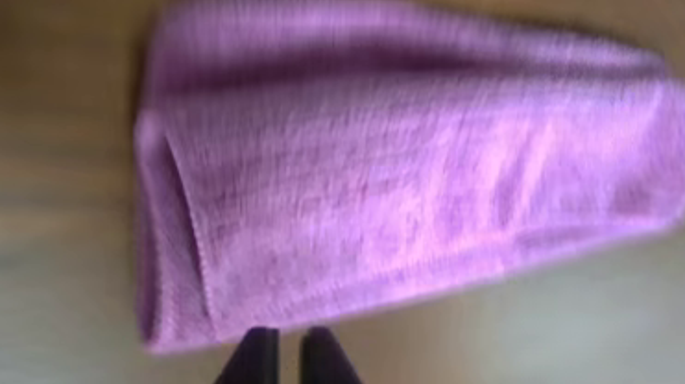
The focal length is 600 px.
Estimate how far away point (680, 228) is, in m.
0.386
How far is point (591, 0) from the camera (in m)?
0.305
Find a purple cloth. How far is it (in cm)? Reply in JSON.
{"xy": [397, 146], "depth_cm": 21.4}
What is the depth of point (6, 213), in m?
0.181
